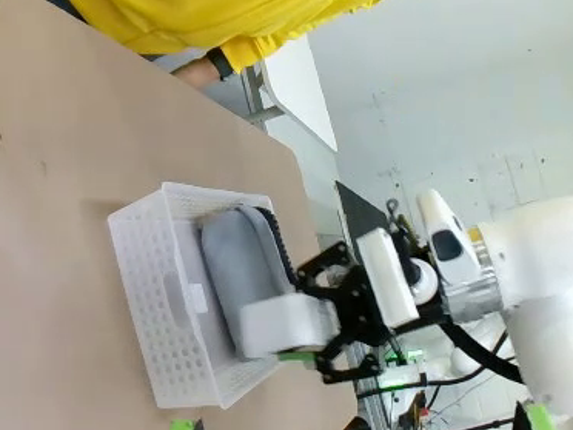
> Which is more close to camera, pixel (530, 124) or pixel (2, 40)? Tell me briefly.
Pretty sure it's pixel (2, 40).
> camera to pixel (179, 322) distance pls
In centimeters, please. Tell me briefly.
49.7 centimetres.
> What is the direct line distance between pixel (194, 104) and pixel (8, 358) (centimeters)? Tell me briefly.
Around 51.8 centimetres, point to point.
> Estimate depth: pixel (546, 316). In centimeters, please. Tell me briefly.
Approximately 47.7 centimetres.
> Which is nearer to the camera, would you say: pixel (17, 188) or pixel (8, 358)? Tell me briefly.
It looks like pixel (8, 358) is nearer.
> How far away does pixel (194, 104) sit from the point where this was shot (centimeters)? Tell me briefly.
Estimated at 80.2 centimetres.
> how far apart pixel (179, 322) and pixel (546, 316)
In centimeters, please. Tell me briefly.
Roughly 34.1 centimetres.
